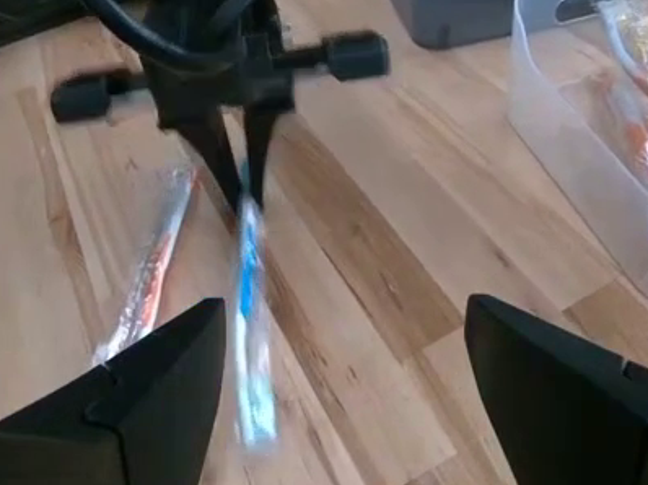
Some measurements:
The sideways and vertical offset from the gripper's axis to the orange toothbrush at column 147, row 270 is 0.11 m left and 0.08 m down.
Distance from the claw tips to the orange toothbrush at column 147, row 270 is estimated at 0.23 m.
